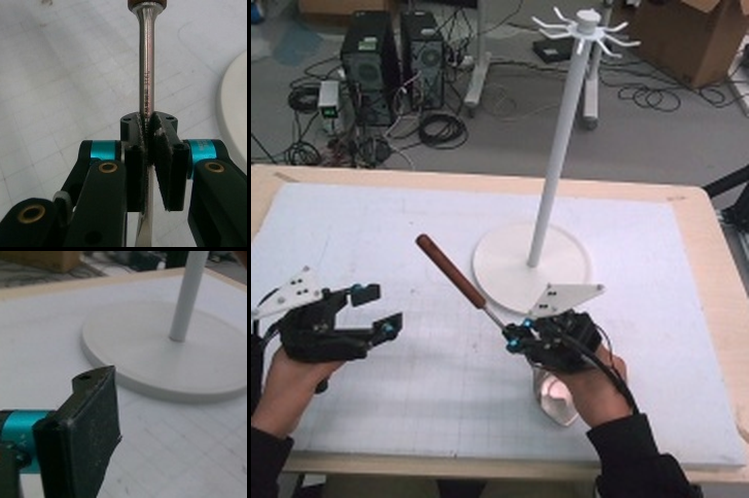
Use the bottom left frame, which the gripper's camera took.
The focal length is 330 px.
> camera to the spot at pixel <35, 405> distance pls
around 279mm
> So how far away from us is the spot at pixel <107, 488> in this picture?
around 220mm
> Nearer to camera: the spot at pixel <231, 376>, or the spot at pixel <83, 301>?
the spot at pixel <231, 376>
> So how far away from us is the spot at pixel <244, 293> in this picture?
around 582mm
> What distance separates the spot at pixel <231, 262> from the camera?
around 3219mm
